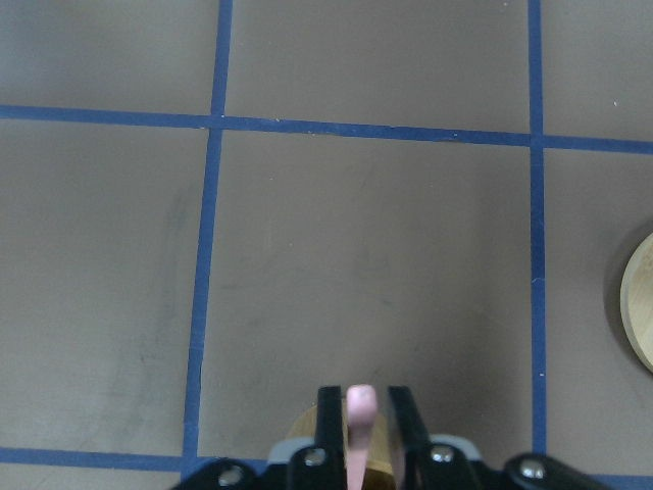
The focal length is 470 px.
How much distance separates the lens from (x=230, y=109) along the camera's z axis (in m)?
0.347

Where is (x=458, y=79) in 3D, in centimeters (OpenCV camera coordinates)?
(9.7, -12.4, 35.4)

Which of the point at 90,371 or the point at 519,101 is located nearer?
the point at 90,371

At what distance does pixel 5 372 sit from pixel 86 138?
17.1cm

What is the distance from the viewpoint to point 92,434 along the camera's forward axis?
0.318 m

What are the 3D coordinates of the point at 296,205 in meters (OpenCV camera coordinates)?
(-0.023, -0.028, 0.340)

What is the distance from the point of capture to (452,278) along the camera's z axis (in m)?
0.336

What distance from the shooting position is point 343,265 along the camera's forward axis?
335 millimetres

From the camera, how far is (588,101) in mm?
354

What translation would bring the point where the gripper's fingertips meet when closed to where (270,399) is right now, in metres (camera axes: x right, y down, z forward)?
(-0.051, 0.048, 0.163)

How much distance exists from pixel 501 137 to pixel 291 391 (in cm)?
23.7

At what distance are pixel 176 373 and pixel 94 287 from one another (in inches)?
3.26

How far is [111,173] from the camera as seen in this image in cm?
34.0

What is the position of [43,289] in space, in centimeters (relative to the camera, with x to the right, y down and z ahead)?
(-19.8, 3.1, 32.9)

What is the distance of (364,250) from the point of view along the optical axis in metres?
0.337

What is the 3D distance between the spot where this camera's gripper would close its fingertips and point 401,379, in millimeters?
175

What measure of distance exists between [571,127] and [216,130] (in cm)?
26.2

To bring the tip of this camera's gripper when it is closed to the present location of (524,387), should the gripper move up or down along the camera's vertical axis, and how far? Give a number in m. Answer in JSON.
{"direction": "down", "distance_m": 0.041}

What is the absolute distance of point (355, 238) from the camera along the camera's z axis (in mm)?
338

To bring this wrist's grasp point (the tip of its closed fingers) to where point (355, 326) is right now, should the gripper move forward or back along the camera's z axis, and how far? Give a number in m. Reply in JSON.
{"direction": "forward", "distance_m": 0.170}

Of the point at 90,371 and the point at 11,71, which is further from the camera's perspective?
the point at 11,71

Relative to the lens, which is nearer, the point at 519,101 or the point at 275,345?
the point at 275,345

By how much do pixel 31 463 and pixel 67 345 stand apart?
0.265ft

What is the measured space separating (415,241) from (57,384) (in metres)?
0.265

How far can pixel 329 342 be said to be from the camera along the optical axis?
329 millimetres
